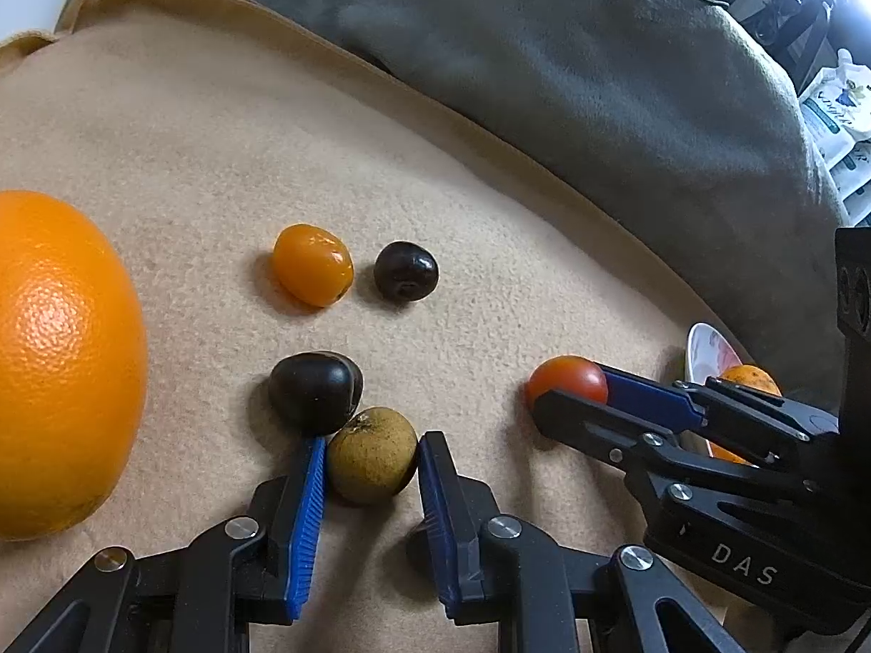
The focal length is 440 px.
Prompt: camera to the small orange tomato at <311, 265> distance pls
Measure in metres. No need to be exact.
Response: 0.13 metres

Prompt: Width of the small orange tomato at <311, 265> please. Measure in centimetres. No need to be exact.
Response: 3 centimetres

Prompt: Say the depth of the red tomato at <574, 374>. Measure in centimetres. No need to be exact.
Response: 16 centimetres

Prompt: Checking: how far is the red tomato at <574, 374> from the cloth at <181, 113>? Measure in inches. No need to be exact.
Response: 8 inches

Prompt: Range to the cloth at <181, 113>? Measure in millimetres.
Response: 160 millimetres

